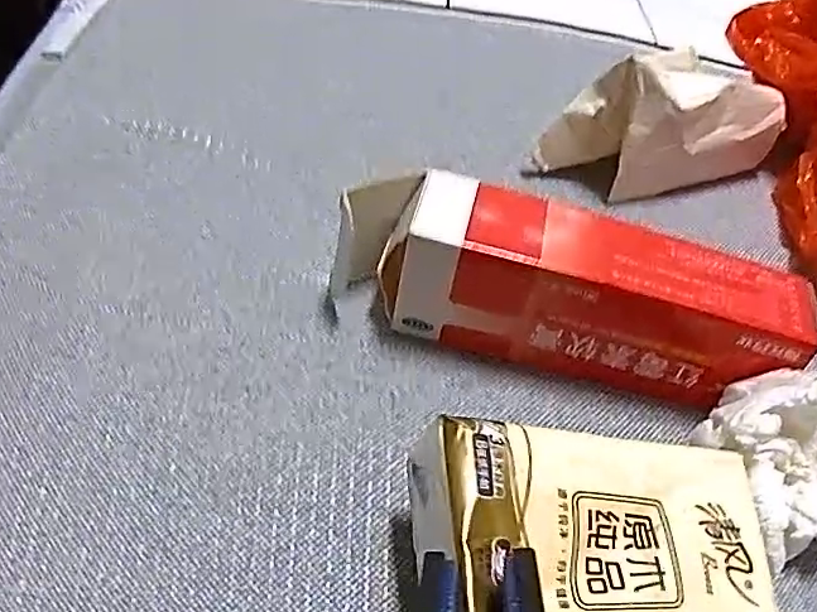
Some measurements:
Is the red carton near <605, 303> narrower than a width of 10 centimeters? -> yes
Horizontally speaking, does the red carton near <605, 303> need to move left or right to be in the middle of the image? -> left
